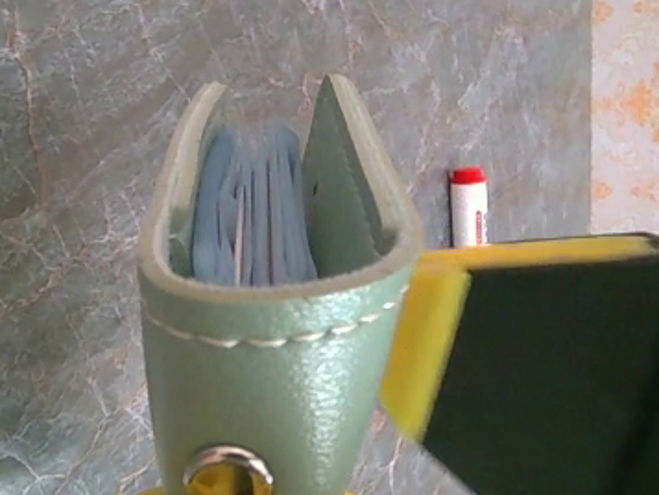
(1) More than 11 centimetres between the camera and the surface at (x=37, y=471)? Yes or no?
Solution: Yes.
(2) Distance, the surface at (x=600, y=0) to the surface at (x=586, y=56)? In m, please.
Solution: 0.069 metres.
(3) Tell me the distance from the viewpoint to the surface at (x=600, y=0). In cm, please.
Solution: 56.7 centimetres.
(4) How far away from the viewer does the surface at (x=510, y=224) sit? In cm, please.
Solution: 41.7 centimetres.
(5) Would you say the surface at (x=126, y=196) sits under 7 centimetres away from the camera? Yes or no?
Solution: No.
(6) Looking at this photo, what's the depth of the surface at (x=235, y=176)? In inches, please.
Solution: 3.6 inches.
